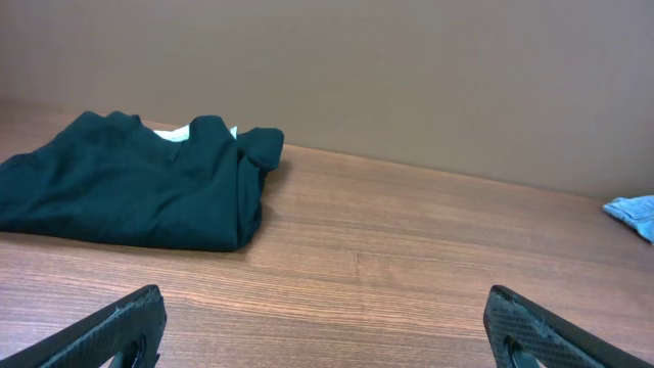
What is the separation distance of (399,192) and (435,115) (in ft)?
0.57

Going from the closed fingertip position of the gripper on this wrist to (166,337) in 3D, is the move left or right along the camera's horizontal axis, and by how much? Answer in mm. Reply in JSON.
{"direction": "left", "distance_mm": 124}

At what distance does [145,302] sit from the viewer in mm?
86

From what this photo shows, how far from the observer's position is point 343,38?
52.9 centimetres

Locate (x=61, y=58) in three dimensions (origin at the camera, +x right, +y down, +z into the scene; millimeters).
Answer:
(-430, -205, 531)

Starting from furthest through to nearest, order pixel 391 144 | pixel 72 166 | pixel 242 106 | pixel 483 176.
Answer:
pixel 483 176 > pixel 391 144 > pixel 242 106 > pixel 72 166

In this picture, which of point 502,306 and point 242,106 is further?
point 242,106

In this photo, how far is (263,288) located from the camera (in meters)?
0.32

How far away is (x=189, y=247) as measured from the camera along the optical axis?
334mm

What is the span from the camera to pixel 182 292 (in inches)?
11.58

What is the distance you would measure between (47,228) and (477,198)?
23.48 inches

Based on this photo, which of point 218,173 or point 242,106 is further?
point 242,106

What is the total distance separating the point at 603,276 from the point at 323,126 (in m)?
0.48

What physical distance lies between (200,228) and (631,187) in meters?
0.87

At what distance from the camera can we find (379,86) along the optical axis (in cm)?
57.3

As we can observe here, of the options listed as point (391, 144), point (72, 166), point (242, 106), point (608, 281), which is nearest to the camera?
point (72, 166)

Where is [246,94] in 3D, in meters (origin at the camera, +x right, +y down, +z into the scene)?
(-0.139, -0.157, 0.573)

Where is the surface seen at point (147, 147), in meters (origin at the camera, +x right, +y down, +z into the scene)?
(-0.242, -0.050, 0.444)

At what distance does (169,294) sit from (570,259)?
525 mm

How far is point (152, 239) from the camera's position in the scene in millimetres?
318

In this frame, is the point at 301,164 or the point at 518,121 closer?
the point at 301,164

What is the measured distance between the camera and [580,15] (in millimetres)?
519

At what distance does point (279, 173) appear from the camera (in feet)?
1.71

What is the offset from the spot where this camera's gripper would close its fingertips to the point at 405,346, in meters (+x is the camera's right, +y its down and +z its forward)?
(0.070, 0.110, 0.199)

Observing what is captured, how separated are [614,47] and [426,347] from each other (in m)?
0.60

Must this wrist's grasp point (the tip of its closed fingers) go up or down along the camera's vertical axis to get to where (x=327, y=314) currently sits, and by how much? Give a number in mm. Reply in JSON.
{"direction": "down", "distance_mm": 86}

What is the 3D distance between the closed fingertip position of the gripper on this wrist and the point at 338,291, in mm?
249
